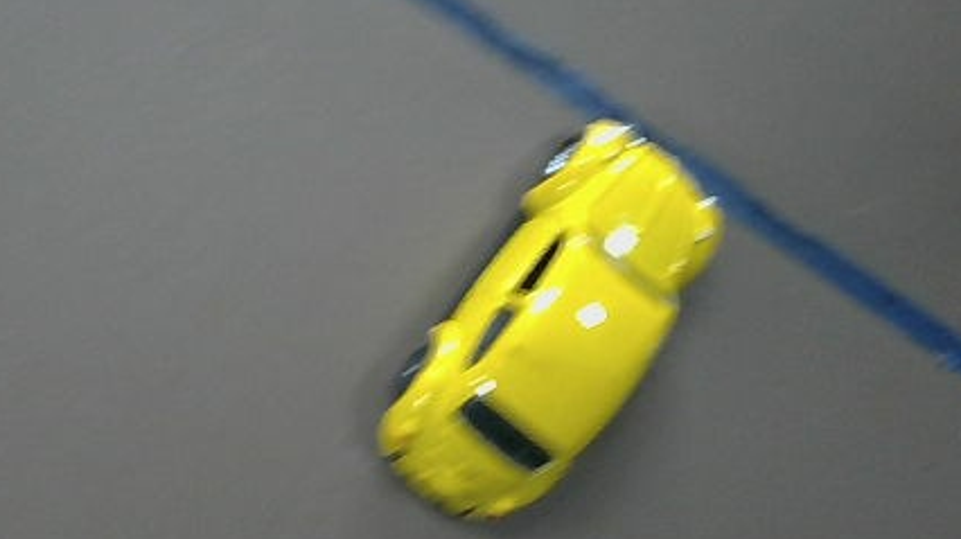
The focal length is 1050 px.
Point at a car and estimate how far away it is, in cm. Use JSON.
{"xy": [551, 339], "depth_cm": 25.2}
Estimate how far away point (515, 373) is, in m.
0.252
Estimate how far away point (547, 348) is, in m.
0.252
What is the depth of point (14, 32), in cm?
26.2
